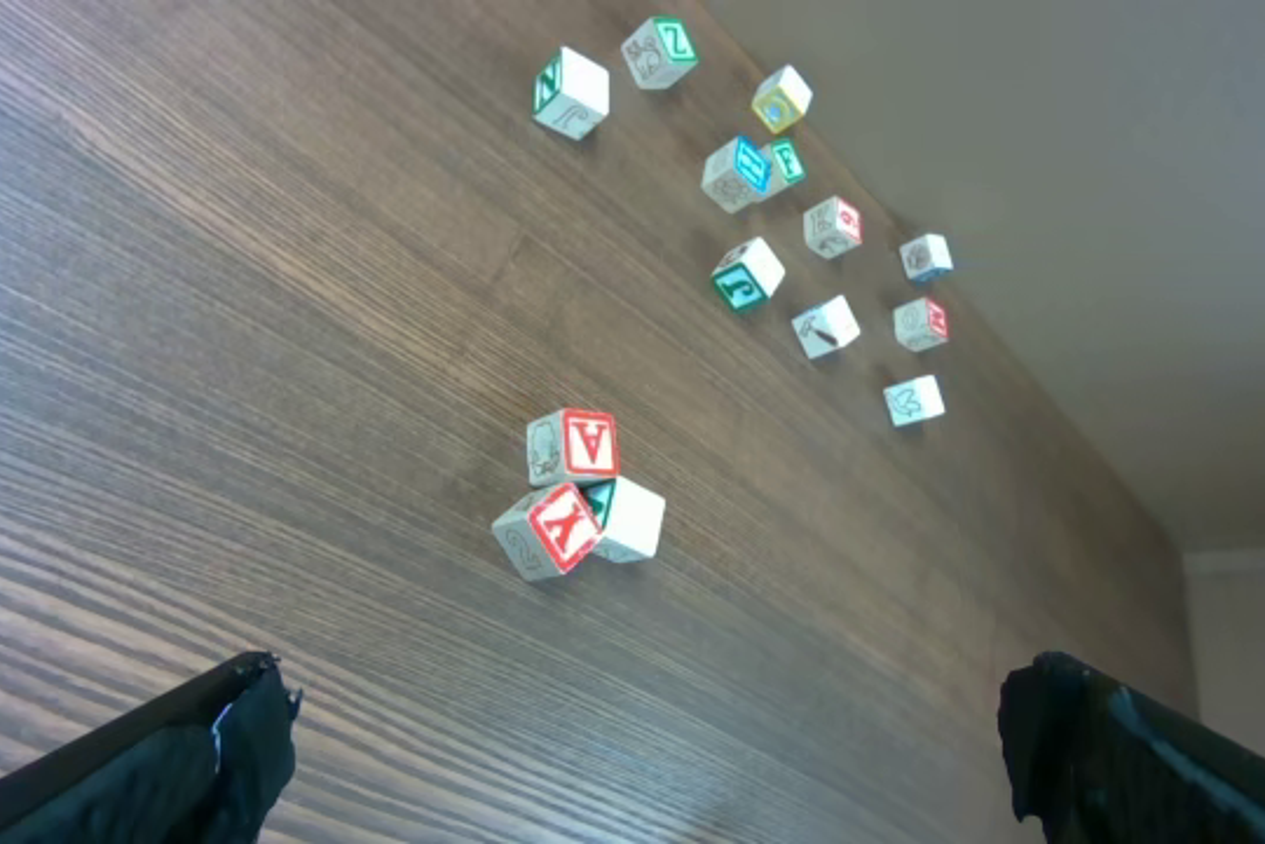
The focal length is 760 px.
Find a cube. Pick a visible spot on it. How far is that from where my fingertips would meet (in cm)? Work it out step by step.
Where the fingertips would meet: pixel (652, 693), depth ≈ 9.5 cm
Cube: pixel (572, 85), depth ≈ 39.1 cm
Forward = object depth − fingertip depth = 39.1 − 9.5 = 29.6 cm
Right of the fingertips ≈ -4.4 cm
Down from the fingertips ≈ -20.8 cm
Straight-line distance = √(forward² + right² + down²) = √(29.6² + (-4.4)² + (-20.8)²) = 36.4 cm
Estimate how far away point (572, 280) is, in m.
0.396
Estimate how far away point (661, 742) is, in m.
0.362
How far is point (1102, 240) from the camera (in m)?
0.620
